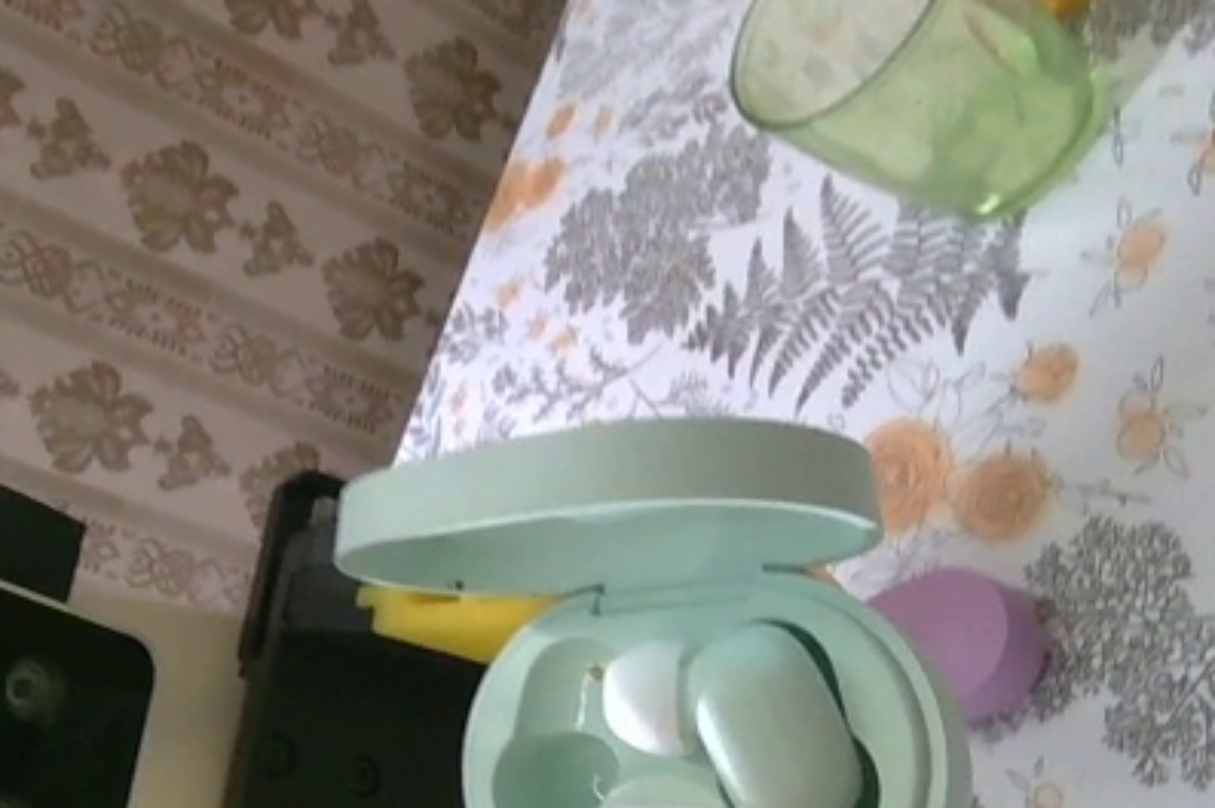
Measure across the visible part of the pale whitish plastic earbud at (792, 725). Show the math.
Physical size ≈ 1.4 cm
Endpoints: (710, 764), (838, 704)
Size in pixels = √((838 − 710)² + (764 − 704)²) = 141 px
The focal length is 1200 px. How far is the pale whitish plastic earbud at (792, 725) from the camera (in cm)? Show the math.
Distance from the camera = focal length × physical size ÷ size in pixels = 1200 × 1.4 ÷ 141 = 11.9 cm
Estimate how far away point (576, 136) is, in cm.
65.6
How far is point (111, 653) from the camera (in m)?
0.166
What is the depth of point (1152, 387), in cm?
33.1
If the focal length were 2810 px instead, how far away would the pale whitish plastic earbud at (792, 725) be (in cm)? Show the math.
Distance from the camera = focal length × physical size ÷ size in pixels = 2810 × 1.4 ÷ 141 = 27.9 cm
